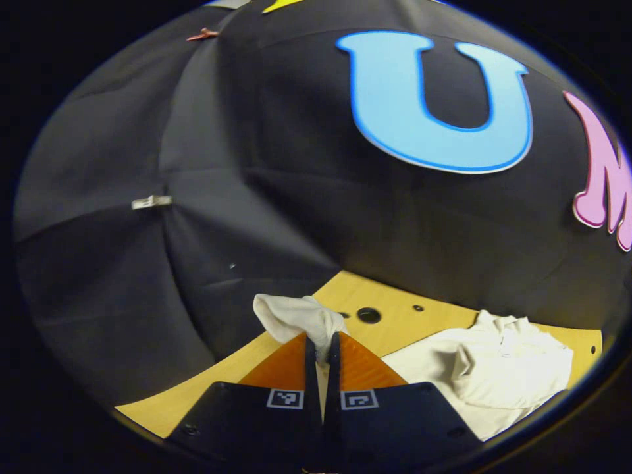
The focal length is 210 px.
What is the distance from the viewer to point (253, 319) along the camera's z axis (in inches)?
24.85

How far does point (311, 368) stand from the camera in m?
0.087

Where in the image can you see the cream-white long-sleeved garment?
(490, 372)

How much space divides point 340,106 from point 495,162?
0.908 feet

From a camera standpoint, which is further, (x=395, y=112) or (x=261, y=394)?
(x=395, y=112)

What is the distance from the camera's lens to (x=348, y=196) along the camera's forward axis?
40.6 cm

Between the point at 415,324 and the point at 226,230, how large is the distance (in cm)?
53.1

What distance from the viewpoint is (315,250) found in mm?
571

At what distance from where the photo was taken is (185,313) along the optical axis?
534 mm

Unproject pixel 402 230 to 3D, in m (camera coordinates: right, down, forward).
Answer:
(0.170, -0.015, 0.389)

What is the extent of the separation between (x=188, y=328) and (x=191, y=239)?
13.71 inches

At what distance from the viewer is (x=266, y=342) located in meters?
0.335

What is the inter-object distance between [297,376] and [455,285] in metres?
0.450

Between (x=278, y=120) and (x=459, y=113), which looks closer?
(x=459, y=113)

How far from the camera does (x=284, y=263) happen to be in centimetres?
58.6

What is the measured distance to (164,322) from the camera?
484 mm

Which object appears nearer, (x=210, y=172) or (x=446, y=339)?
(x=446, y=339)

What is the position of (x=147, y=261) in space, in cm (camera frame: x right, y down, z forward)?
(-46.3, 7.0, 43.8)
